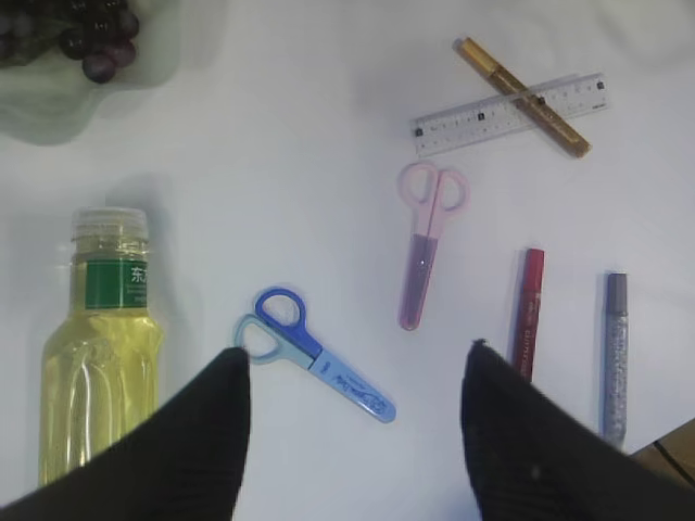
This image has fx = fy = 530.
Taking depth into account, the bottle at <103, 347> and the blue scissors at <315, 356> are 130 millimetres apart.
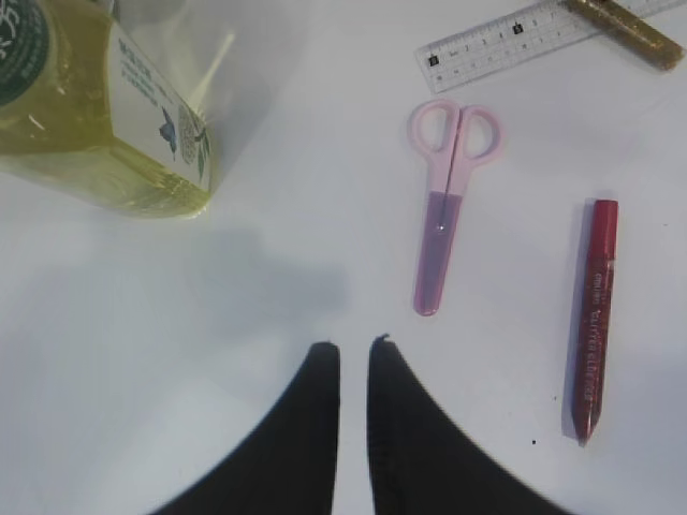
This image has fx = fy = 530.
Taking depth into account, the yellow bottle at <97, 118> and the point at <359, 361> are 179 millimetres apart.
